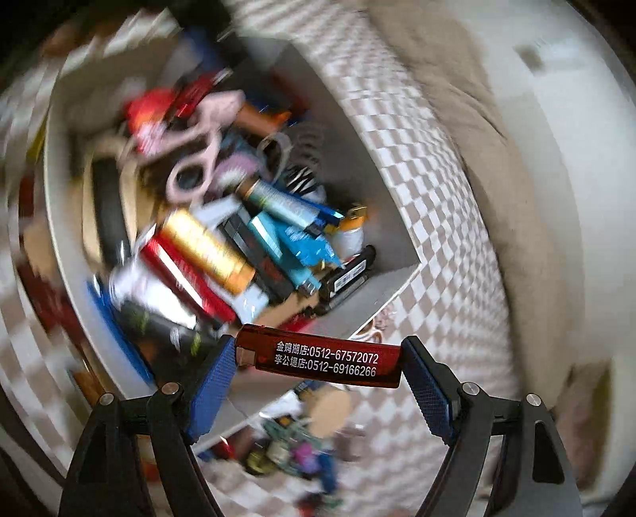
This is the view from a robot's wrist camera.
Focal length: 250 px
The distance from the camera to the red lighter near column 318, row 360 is 4.1in.
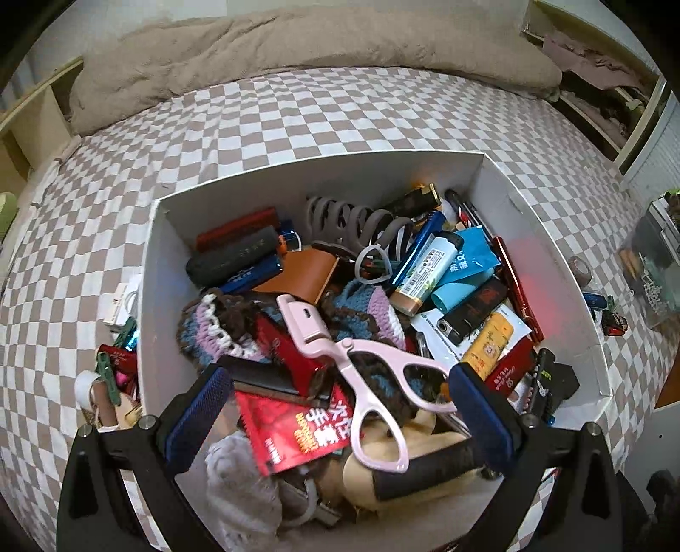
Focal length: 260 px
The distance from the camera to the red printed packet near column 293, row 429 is 5.3in.
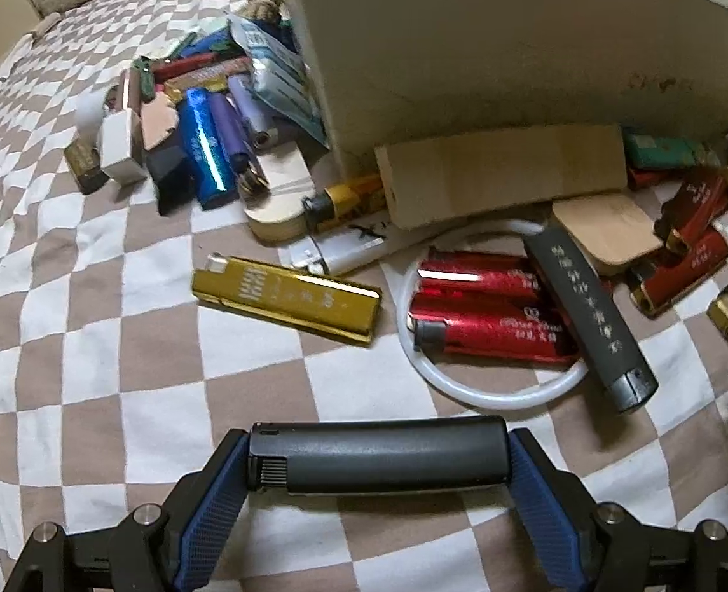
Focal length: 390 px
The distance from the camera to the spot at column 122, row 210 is 7.5in.
